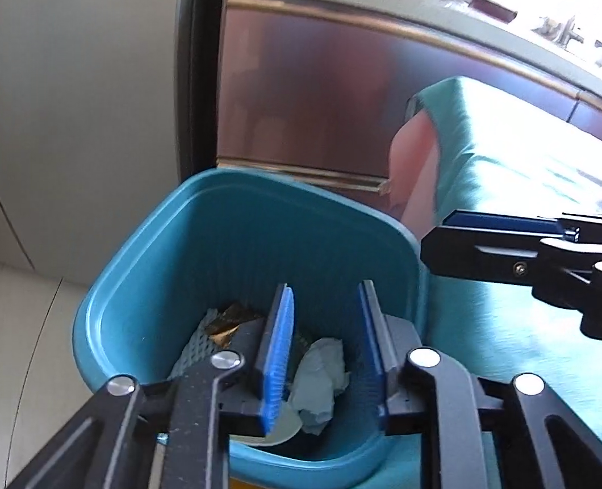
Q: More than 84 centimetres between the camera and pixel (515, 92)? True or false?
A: False.
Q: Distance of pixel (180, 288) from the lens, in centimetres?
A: 28.1 centimetres.
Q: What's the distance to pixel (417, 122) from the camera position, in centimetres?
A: 45.8 centimetres.
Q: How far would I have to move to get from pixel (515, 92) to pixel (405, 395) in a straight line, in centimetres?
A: 67.2 centimetres.
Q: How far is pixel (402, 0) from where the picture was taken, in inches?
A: 16.8 inches.
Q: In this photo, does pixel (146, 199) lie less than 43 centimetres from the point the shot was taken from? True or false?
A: False.
